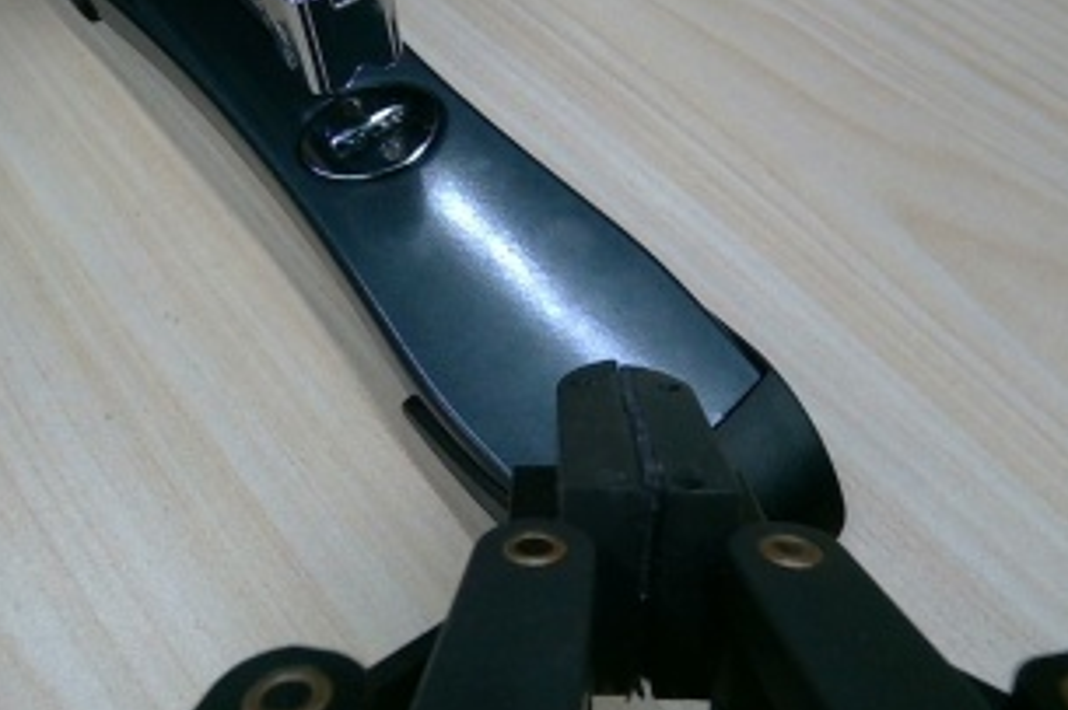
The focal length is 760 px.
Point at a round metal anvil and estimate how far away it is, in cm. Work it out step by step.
Position in the image: (372, 131)
Opposite edges: (303, 144), (438, 121)
Size in the image = sqrt((438 - 303)^2 + (144 - 121)^2) = 137 px
Actual size: about 2.5 cm
Distance from the camera = focal length * actual size / size in the image = 760 * 2.5 / 137 = 13.9 cm
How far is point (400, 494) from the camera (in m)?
0.126
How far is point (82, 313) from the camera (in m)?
0.141
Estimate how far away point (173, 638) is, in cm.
11.5
